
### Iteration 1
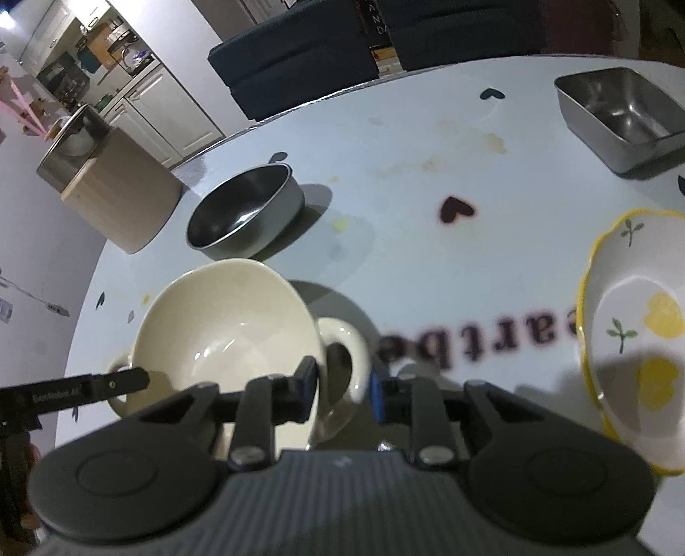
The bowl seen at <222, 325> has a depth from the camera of 215 millimetres.
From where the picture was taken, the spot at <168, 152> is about 2097 millimetres away.
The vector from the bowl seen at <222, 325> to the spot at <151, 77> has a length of 2262 millimetres.
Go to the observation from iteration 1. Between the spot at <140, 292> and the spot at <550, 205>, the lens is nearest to the spot at <550, 205>.

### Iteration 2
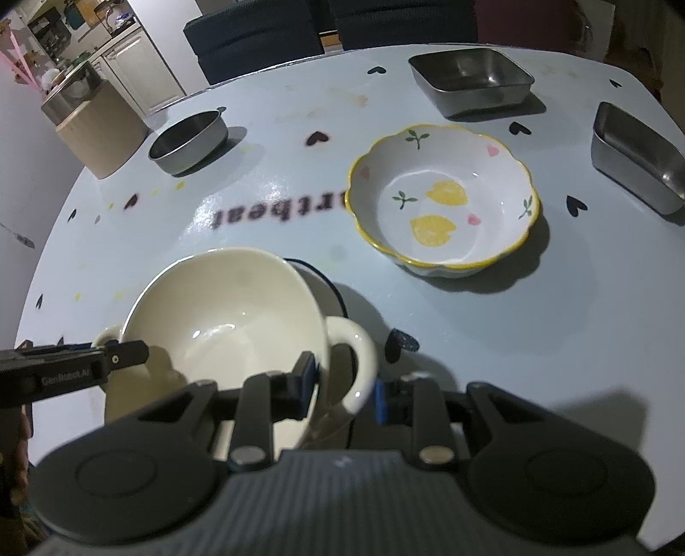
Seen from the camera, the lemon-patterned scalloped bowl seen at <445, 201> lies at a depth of 255 millimetres.
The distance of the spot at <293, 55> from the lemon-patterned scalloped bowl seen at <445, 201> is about 795 millimetres.
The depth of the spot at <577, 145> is 265 millimetres.

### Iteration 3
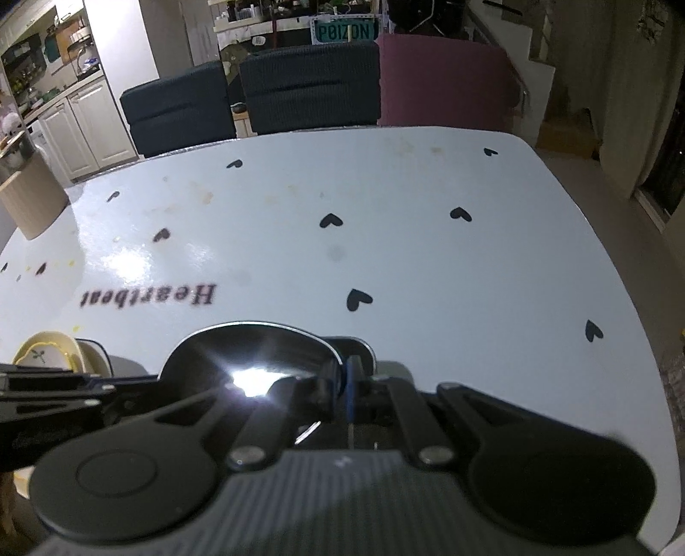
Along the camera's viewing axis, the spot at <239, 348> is 200 millimetres out.
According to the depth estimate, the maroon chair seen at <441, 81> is 1446 millimetres from the camera.
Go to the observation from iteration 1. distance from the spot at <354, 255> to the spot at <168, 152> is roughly 2555 millimetres
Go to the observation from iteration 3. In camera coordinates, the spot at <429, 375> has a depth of 277 millimetres.
